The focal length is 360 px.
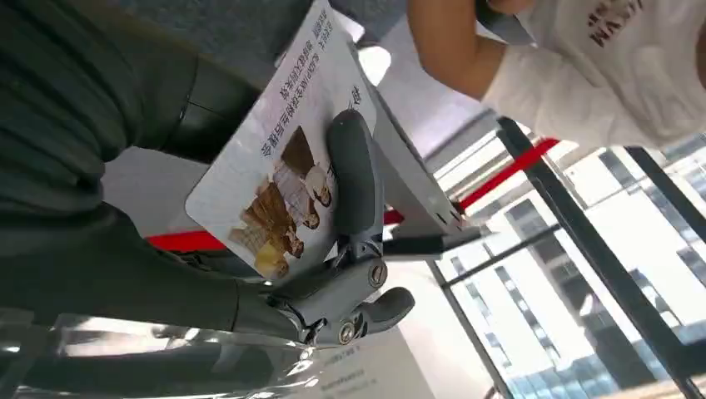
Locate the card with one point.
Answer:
[282,158]

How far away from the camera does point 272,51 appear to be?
146.3 centimetres

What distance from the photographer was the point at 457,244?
1034mm
